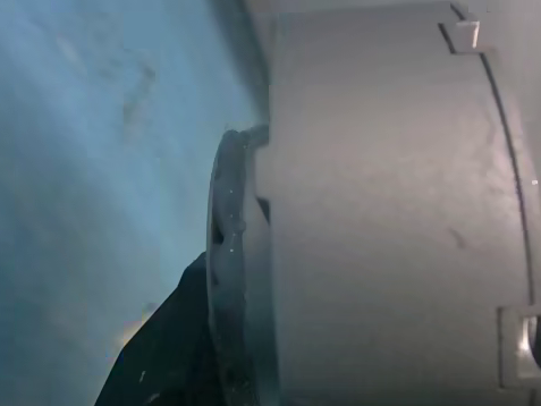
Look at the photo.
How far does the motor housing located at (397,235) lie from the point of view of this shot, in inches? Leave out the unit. 2.2
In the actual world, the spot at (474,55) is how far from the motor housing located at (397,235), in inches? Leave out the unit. 1.3
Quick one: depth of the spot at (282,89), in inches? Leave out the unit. 2.7
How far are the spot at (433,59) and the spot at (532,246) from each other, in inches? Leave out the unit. 1.2
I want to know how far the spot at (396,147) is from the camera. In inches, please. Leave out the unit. 2.4
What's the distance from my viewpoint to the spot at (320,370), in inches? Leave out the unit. 2.2
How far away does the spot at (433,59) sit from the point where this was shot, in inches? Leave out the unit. 2.6
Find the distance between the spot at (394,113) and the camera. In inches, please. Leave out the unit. 2.5
